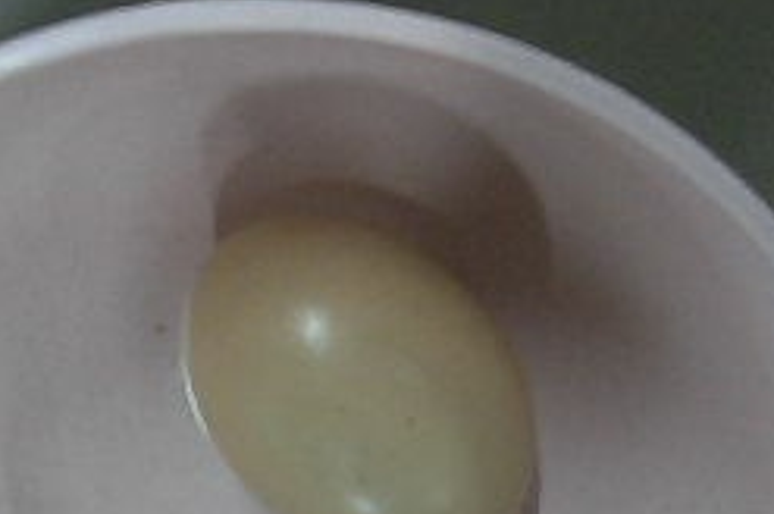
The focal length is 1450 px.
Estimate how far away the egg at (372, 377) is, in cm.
19.9
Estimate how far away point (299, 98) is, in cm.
19.0
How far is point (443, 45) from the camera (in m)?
0.145
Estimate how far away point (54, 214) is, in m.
0.205
